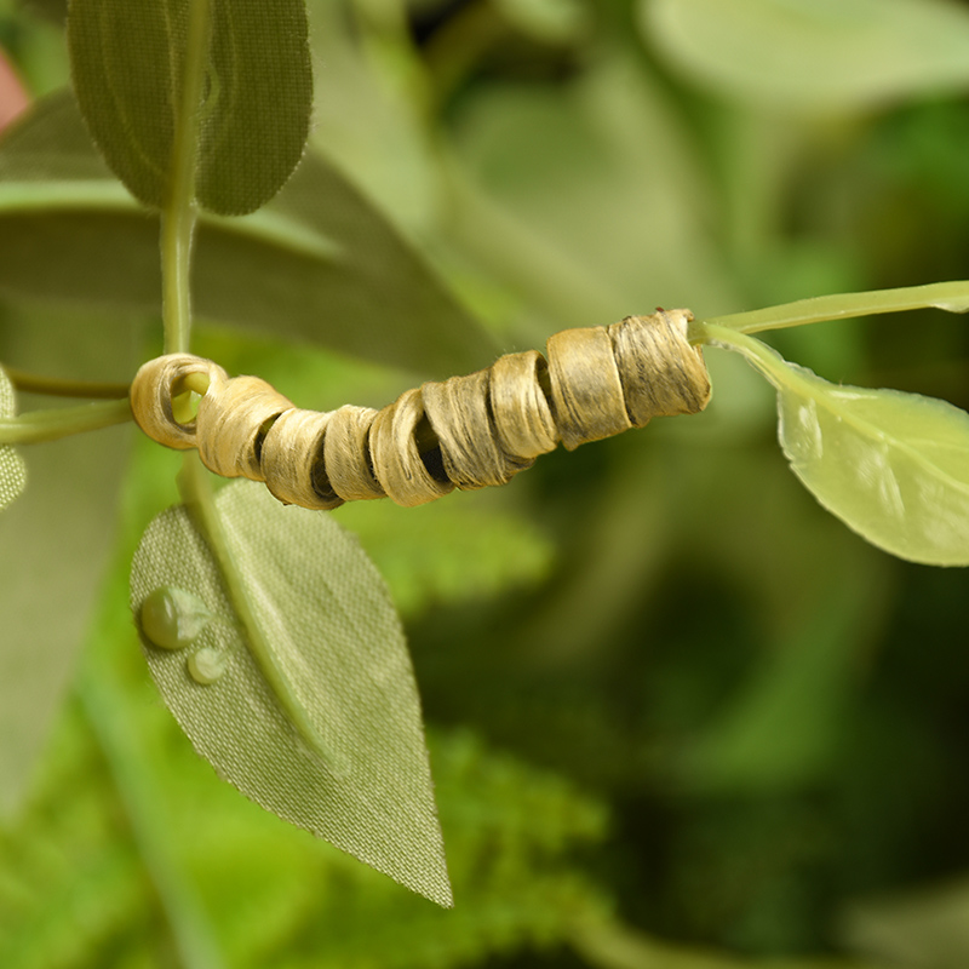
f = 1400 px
the twisted twine coil distance to camera: 5 in
the light green leaf underside at pixel (320, 671) depth from viewpoint: 6 in
closer: point (231, 113) or point (66, 248): point (231, 113)
range the light green leaf underside at pixel (320, 671) to point (66, 248): 3 in
distance camera to point (325, 555): 6 in
